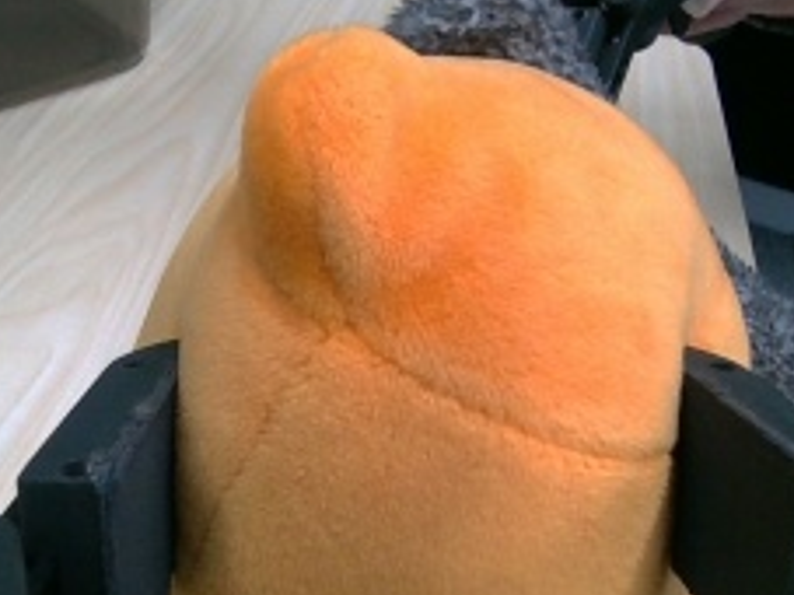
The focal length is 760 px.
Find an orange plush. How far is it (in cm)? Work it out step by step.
Pixel: (445, 292)
Edges: (180, 388), (673, 442)
Size in the image = sqrt((673 - 180)**2 + (442 - 388)**2) = 496 px
Real size ~ 5.5 cm
Distance from the camera = focal length * real size / size in the image = 760 * 5.5 / 496 = 8.4 cm
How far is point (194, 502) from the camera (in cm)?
8.4
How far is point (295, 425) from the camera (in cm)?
7.9
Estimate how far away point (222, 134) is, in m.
0.320
